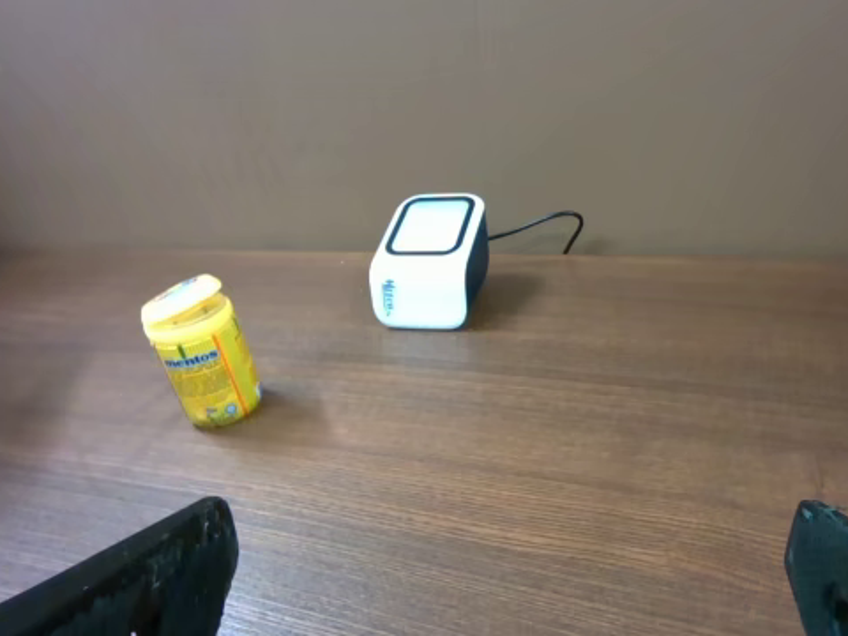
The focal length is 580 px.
Question: Let me know the length of the yellow container. Reply in plain English.
Answer: The estimated length of the yellow container is 10.2 cm.

Question: Please compare the yellow container and the white scanner and say which is nearer to the camera. Reply in plain English.
Answer: Of the two, the yellow container and the white scanner, the one nearest the camera is the yellow container.

